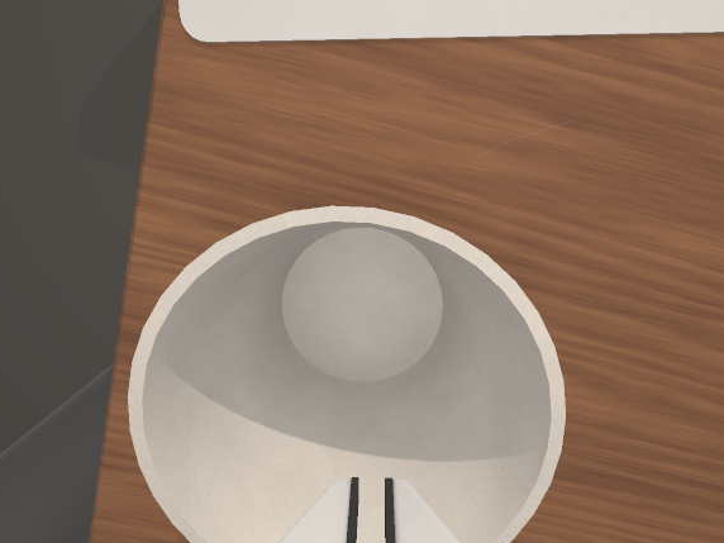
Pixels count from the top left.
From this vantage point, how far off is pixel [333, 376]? 19.7 cm
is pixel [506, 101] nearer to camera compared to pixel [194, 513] Nope
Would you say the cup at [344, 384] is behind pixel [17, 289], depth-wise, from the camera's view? Nope
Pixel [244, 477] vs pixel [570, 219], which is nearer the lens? Pixel [244, 477]
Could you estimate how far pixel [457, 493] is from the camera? 13.5 cm
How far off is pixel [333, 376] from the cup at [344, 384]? 0.5 cm
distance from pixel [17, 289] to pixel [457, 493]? 115.5 cm
